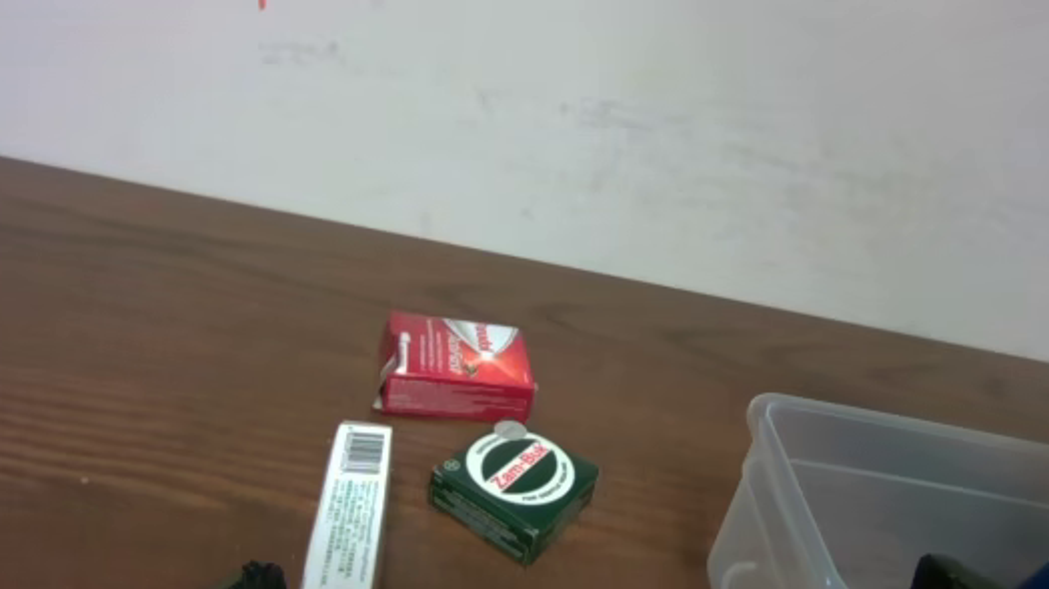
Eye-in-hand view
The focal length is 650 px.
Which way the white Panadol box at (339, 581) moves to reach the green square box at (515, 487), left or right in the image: right.
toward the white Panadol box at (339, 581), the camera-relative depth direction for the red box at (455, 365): closer
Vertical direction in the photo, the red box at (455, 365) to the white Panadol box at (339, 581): down.
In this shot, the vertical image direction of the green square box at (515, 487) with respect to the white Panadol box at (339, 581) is up.
